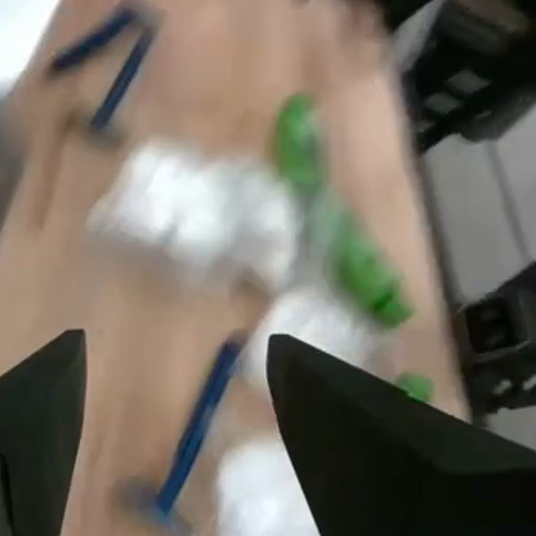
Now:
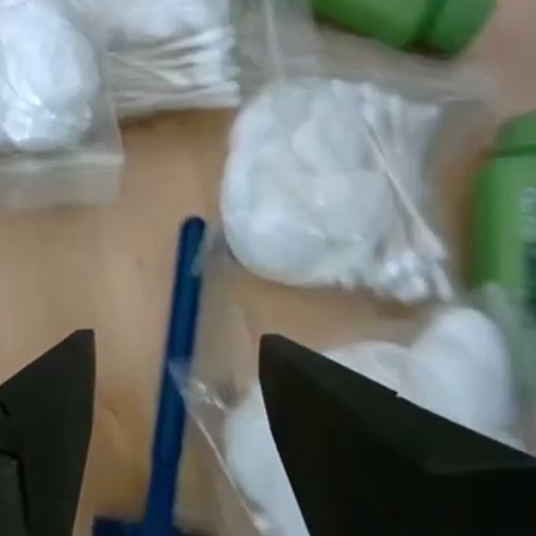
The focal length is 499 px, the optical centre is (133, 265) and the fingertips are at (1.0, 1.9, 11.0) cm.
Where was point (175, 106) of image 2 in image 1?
[250, 282]
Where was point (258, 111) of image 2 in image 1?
[293, 306]
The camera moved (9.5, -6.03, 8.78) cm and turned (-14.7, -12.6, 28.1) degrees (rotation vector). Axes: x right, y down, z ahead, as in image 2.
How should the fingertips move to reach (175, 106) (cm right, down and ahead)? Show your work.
Same point in image 1: (250, 282)
Lens distortion: small
Without the rotation = (250, 282) rotated by (14.7, 12.6, -28.1) degrees = (338, 59)
Parallax in x = 338 - 175 = 163 px
Pixels from centre = 338 - 133 = 205 px
Depth = (focal length * move right - pixels from centre * move ahead) / parallax = (499 * 9.5 - 205 * 8.78) / 163 = (4740.5 - 1799.9) / 163 = 2940.6 / 163 = 18.0 cm
Right of the camera = (x - centre x) * depth / focal length = (175 - 133) * 18.0 / 499 = 1.5 cm
Down from the camera = (y - centre y) * depth / focal length = (106 - 265) * 18.0 / 499 = -5.7 cm
Offset = (right, down, depth) - fingertips = (1.5, -5.7, 18.0) - (1.0, 1.9, 11.0) = (0.5, -7.6, 7.0) cm
Would the fingertips close on that exact spot? no
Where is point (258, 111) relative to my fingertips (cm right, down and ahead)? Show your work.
Same point in image 1: (293, 306)
Lens distortion: small
Without the rotation = (293, 306) rotated by (14.7, 12.6, -28.1) degrees = (397, 58)
Parallax in x = 397 - 258 = 139 px
Pixels from centre = 397 - 133 = 264 px
Depth = (focal length * move right - pixels from centre * move ahead) / parallax = (499 * 9.5 - 264 * 8.78) / 139 = (4740.5 - 2317.92) / 139 = 2422.58 / 139 = 17.4 cm
Right of the camera = (x - centre x) * depth / focal length = (258 - 133) * 17.4 / 499 = 4.4 cm
Down from the camera = (y - centre y) * depth / focal length = (111 - 265) * 17.4 / 499 = -5.4 cm
Offset = (right, down, depth) - fingertips = (4.4, -5.4, 17.4) - (1.0, 1.9, 11.0) = (3.4, -7.3, 6.4) cm
Would the fingertips close on that exact spot? no
